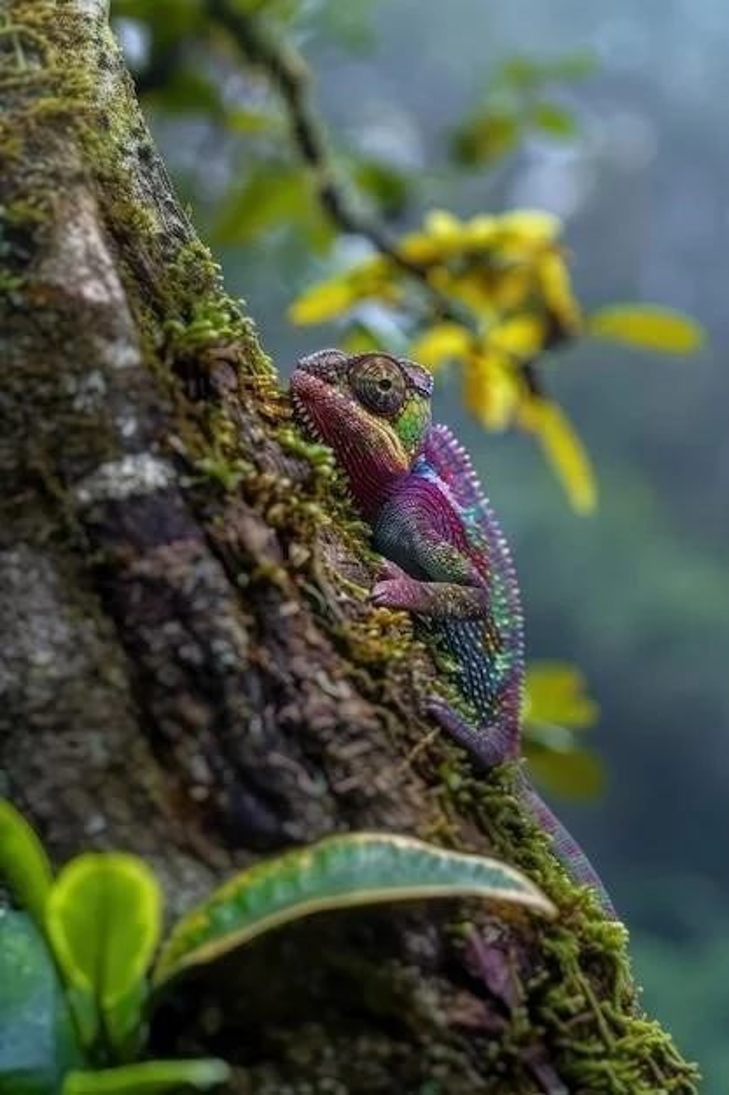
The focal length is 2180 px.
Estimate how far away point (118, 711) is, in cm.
46.2
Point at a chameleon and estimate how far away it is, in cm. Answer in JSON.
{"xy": [432, 555], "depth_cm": 61.8}
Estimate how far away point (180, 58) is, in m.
0.924
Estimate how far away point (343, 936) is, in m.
0.459
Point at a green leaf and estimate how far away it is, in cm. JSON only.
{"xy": [336, 889], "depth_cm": 44.4}
